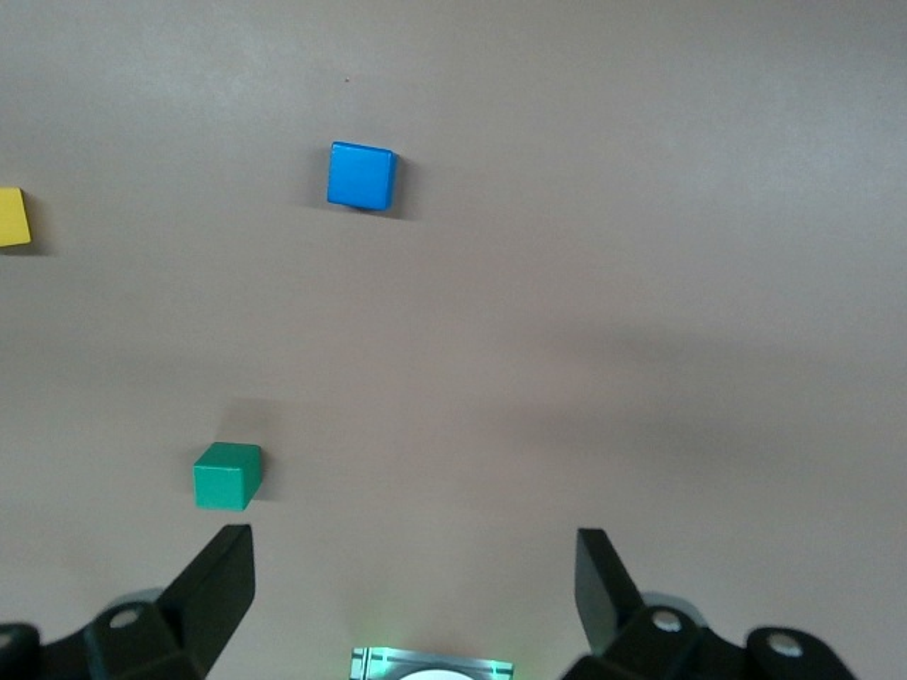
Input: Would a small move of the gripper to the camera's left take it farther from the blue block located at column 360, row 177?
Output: no
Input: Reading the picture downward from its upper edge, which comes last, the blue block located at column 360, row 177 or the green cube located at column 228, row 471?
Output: the green cube
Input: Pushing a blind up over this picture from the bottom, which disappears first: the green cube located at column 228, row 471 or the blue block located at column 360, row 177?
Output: the green cube
